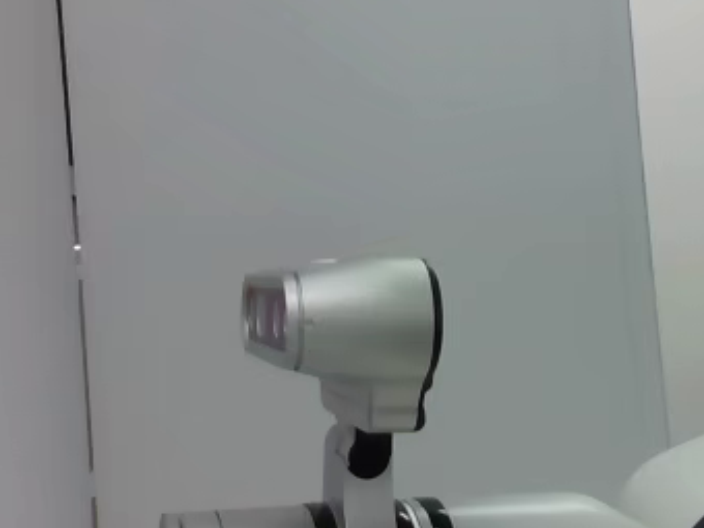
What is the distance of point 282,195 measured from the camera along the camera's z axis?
2.800 ft

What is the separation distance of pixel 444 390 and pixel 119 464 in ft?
0.77

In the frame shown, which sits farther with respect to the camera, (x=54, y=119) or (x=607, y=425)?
(x=54, y=119)

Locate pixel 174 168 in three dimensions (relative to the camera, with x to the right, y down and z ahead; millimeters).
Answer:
(-121, -65, 877)

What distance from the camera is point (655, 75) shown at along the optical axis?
261.5 centimetres

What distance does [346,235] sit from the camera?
0.84 m

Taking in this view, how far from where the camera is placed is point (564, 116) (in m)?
0.81

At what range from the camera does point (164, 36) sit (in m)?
0.89

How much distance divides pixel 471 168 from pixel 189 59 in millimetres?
214

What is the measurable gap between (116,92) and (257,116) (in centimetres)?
10.6

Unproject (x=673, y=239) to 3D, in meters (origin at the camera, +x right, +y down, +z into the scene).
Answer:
(0.695, -0.054, 2.709)

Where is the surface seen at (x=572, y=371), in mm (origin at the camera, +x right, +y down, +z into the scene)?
(139, 68, 789)

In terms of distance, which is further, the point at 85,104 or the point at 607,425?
the point at 85,104

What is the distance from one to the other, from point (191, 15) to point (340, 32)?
108mm

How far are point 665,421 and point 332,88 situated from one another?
0.31 m

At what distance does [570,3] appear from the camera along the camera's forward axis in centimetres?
81.1

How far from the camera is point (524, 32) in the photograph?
0.82 metres

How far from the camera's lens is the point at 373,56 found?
2.770 feet

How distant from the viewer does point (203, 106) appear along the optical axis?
87.5 centimetres

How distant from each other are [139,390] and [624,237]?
13.52 inches
